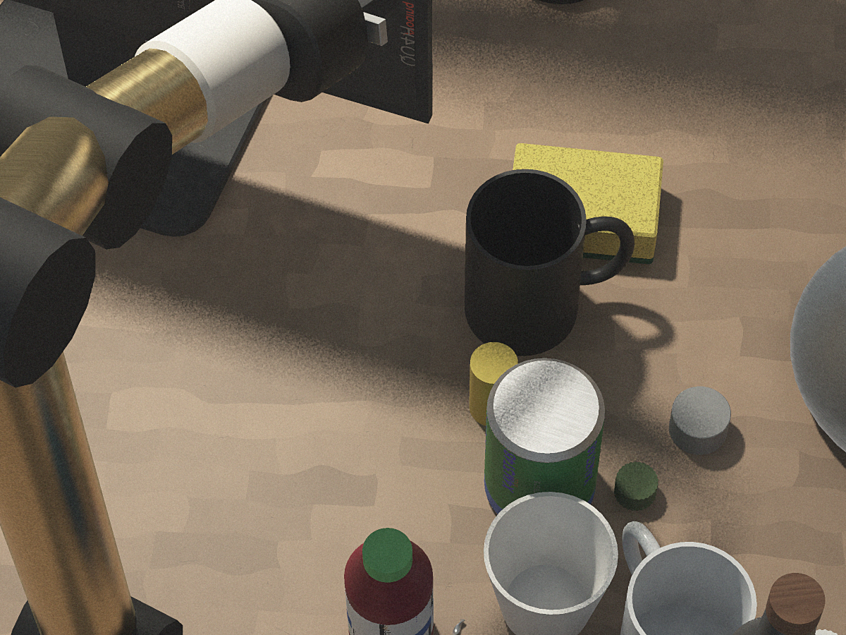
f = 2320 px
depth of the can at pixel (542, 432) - 4.7 ft
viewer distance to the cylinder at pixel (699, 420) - 5.1 ft
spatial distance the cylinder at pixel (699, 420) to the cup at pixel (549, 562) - 0.5 ft
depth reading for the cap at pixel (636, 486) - 5.0 ft
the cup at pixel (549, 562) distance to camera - 5.0 ft
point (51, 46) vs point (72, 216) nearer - point (72, 216)
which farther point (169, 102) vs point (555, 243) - point (555, 243)
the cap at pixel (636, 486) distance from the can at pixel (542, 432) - 0.4 ft
